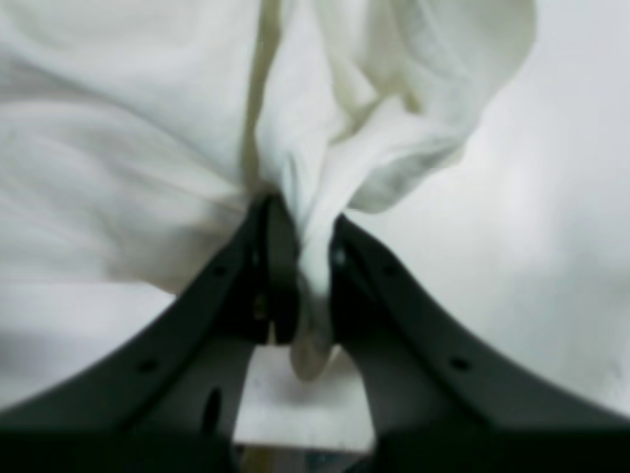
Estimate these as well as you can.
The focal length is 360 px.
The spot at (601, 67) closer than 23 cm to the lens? yes
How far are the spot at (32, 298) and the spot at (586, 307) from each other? 22.6 cm
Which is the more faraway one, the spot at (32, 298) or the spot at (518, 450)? the spot at (32, 298)
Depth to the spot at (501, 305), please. 15.0 cm
